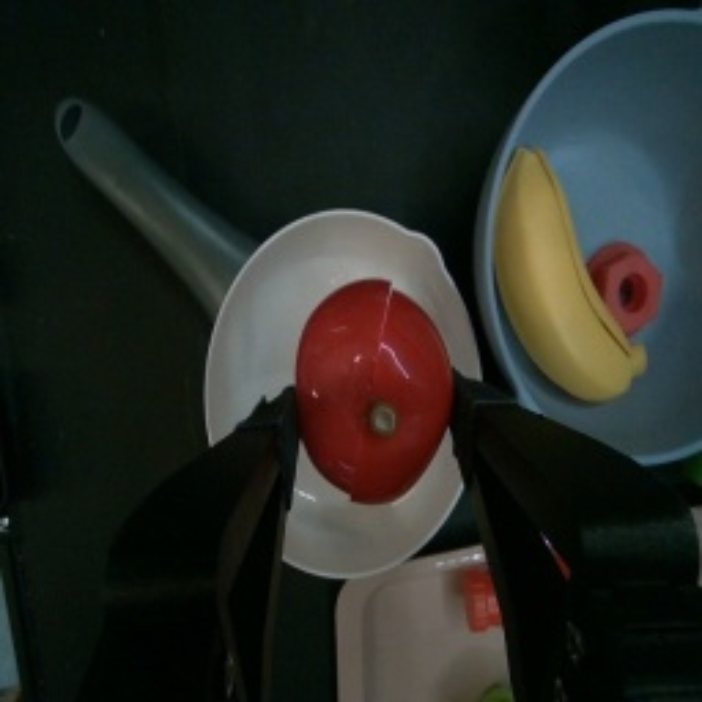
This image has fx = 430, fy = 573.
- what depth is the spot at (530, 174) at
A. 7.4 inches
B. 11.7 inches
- A.
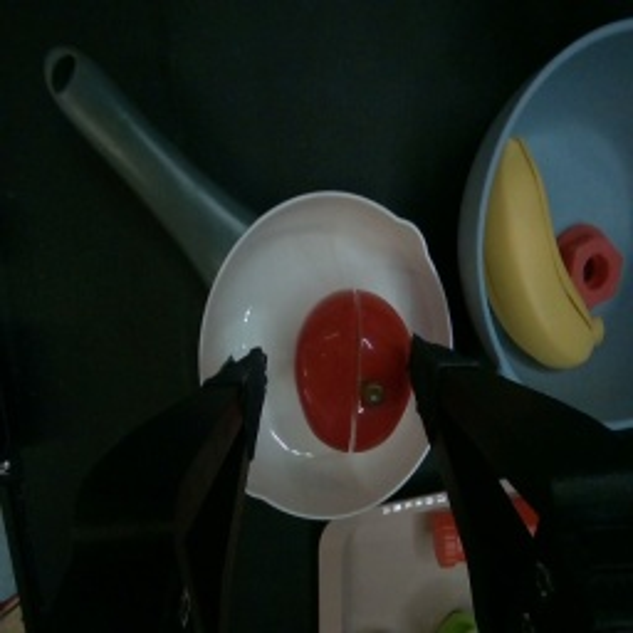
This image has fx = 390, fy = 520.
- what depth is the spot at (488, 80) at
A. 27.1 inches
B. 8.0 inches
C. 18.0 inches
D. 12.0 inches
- B.
